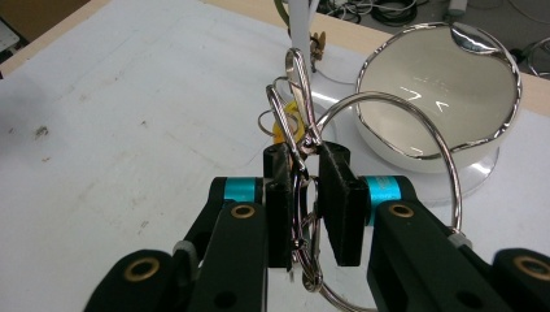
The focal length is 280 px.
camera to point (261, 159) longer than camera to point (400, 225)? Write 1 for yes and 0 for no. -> 1
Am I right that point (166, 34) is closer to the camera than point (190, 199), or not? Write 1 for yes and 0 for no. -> 0
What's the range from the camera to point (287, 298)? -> 25.7 cm.
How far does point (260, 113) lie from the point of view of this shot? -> 36.5 cm.
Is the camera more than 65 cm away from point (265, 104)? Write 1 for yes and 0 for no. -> 0
